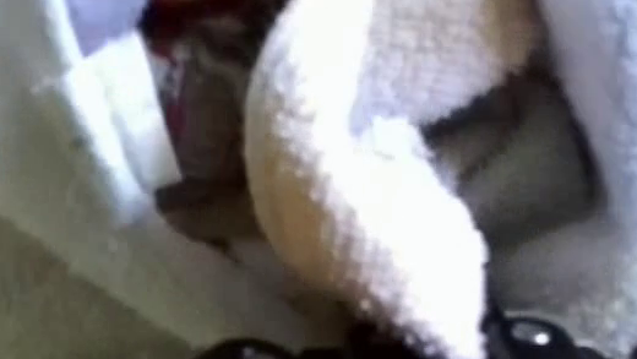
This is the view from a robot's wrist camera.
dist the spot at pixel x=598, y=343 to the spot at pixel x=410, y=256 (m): 0.038
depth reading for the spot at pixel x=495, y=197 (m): 0.142
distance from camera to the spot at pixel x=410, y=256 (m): 0.124
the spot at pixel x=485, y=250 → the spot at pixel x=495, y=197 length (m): 0.009
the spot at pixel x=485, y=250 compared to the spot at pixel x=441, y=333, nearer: spot at pixel x=441, y=333
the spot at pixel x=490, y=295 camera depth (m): 0.144
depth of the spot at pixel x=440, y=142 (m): 0.143
